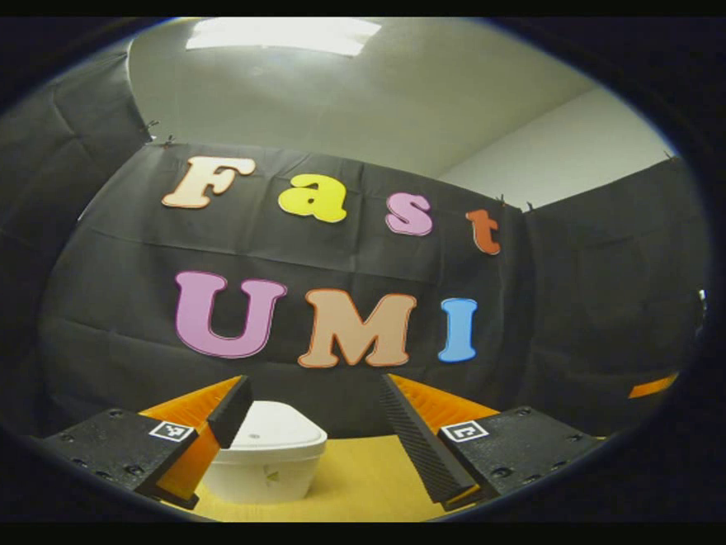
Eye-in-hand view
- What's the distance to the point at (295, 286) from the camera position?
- 686 mm
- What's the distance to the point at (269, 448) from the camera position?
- 248 mm
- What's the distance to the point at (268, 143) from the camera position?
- 1915 mm
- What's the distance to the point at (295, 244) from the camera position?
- 721 mm
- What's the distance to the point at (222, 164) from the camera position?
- 701 mm
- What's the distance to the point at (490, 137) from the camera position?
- 1809 mm
